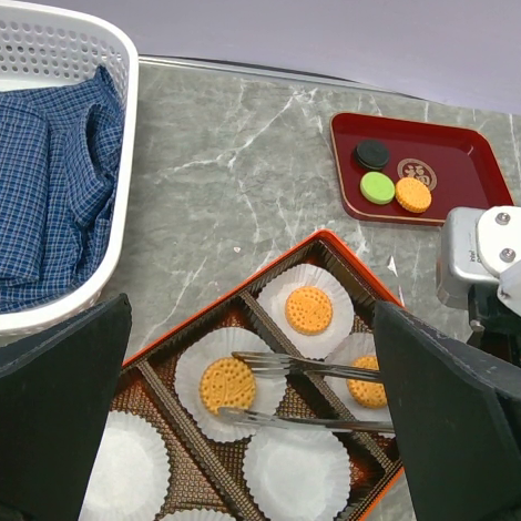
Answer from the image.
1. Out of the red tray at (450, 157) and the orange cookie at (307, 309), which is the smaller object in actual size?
The orange cookie
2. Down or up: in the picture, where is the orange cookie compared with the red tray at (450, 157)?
Down
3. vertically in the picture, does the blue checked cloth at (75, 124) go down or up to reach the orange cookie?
Down
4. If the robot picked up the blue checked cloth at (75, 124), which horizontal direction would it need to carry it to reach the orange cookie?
Right
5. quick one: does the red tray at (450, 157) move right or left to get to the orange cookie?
Left
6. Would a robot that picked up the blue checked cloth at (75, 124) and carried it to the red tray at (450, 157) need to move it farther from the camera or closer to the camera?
Farther
